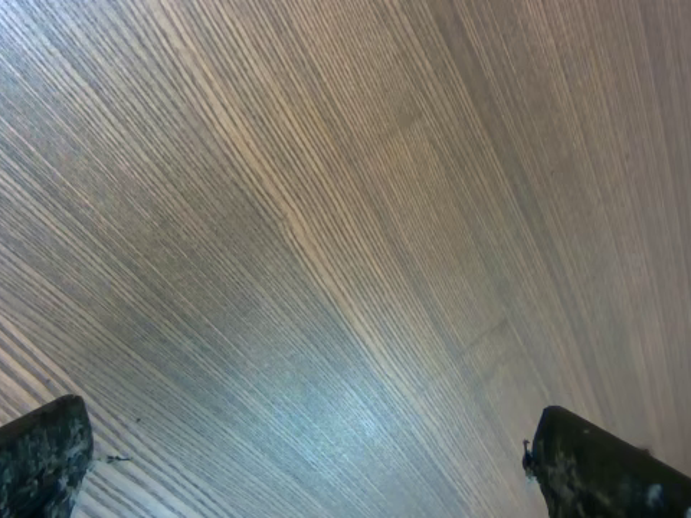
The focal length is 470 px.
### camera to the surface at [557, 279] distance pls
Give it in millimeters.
Around 355 millimetres.

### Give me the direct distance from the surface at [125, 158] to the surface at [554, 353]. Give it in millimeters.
approx 342 millimetres

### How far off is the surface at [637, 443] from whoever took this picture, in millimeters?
495 millimetres.

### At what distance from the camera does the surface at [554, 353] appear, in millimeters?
Close to 381 millimetres.

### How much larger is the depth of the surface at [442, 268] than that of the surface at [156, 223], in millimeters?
About 89 millimetres.

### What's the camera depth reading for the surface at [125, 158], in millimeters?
I'd say 195 millimetres.

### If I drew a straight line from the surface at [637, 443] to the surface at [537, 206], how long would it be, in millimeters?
Around 332 millimetres.

